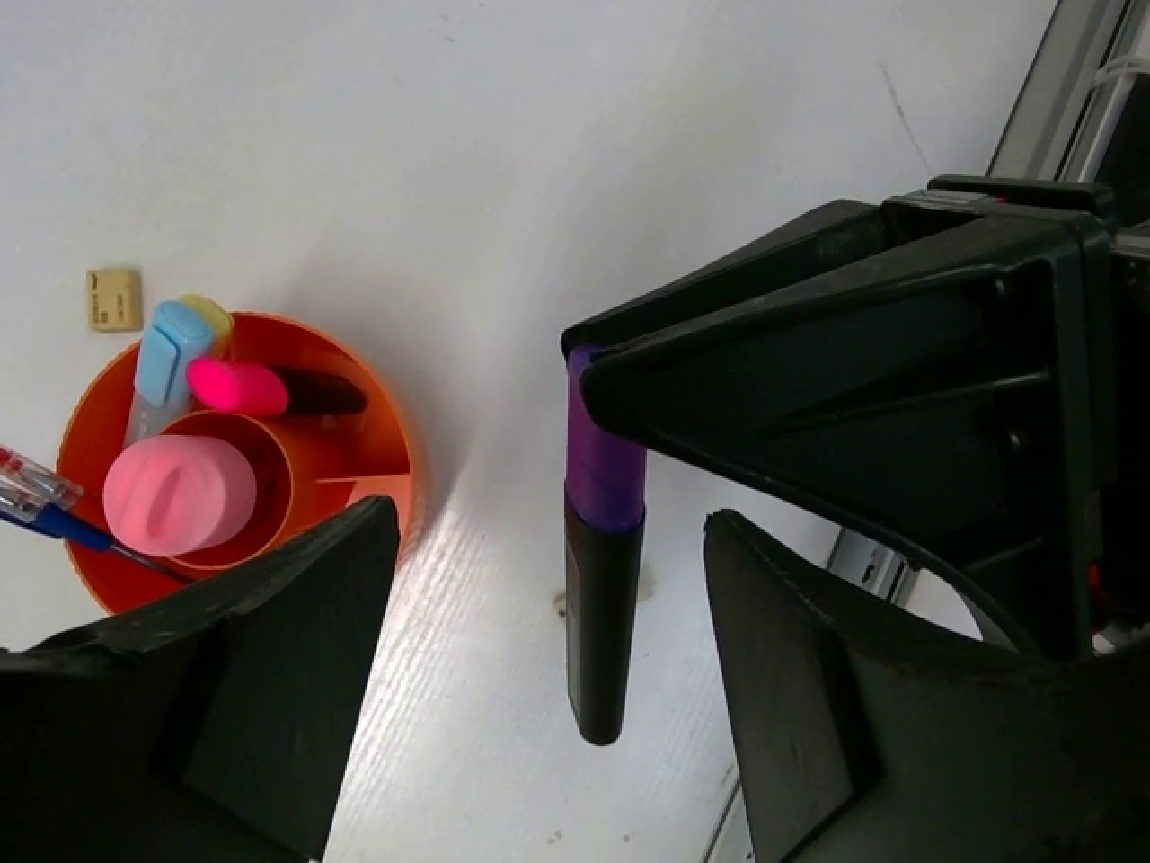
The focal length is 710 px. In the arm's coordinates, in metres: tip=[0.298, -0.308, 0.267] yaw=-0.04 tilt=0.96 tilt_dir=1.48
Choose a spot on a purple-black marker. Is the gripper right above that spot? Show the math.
Purple-black marker: pixel (604, 513)
Going straight down, the gripper lands at: (532, 502)
Offset right in the image ≈ 0.012 m
Offset up in the image ≈ 0.001 m
Image right, in the arm's axes = (cos(yaw), sin(yaw)) = (cos(-0.04), sin(-0.04)) = (0.999, -0.040)
Image up, in the arm's axes = (-sin(yaw), cos(yaw)) = (0.040, 0.999)
Move = offset right × image right + offset up × image up = 0.012 × (0.999, -0.040) + 0.001 × (0.040, 0.999) = (0.012, 0.001) m
New position = tip + move = (0.298, -0.308) + (0.012, 0.001) = (0.310, -0.307) m
Length of the move = √(0.012² + 0.001²) = 0.012 m
Lined up (within 0.02 m)? 0.012 < 0.02, so yes
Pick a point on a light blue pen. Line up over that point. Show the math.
Light blue pen: pixel (176, 337)
Going straight down, the gripper lands at: (532, 502)
Offset right in the image ≈ -0.134 m
Offset up in the image ≈ 0.062 m
Image right, in the arm's axes = (cos(yaw), sin(yaw)) = (cos(-0.04), sin(-0.04)) = (0.999, -0.040)
Image up, in the arm's axes = (-sin(yaw), cos(yaw)) = (0.040, 0.999)
Move = offset right × image right + offset up × image up = -0.134 × (0.999, -0.040) + 0.062 × (0.040, 0.999) = (-0.131, 0.067) m
New position = tip + move = (0.298, -0.308) + (-0.131, 0.067) = (0.167, -0.241) m
Length of the move = √((-0.131)² + 0.067²) = 0.147 m
Already lined up (within 0.02 m)? 0.147 ≥ 0.02, so no
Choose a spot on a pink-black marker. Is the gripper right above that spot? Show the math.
Pink-black marker: pixel (234, 387)
Going straight down, the gripper lands at: (532, 502)
Offset right in the image ≈ -0.113 m
Offset up in the image ≈ 0.044 m
Image right, in the arm's axes = (cos(yaw), sin(yaw)) = (cos(-0.04), sin(-0.04)) = (0.999, -0.040)
Image up, in the arm's axes = (-sin(yaw), cos(yaw)) = (0.040, 0.999)
Move = offset right × image right + offset up × image up = -0.113 × (0.999, -0.040) + 0.044 × (0.040, 0.999) = (-0.111, 0.048) m
New position = tip + move = (0.298, -0.308) + (-0.111, 0.048) = (0.187, -0.260) m
Length of the move = √((-0.111)² + 0.048²) = 0.121 m
Lined up (within 0.02 m)? 0.121 ≥ 0.02, so no
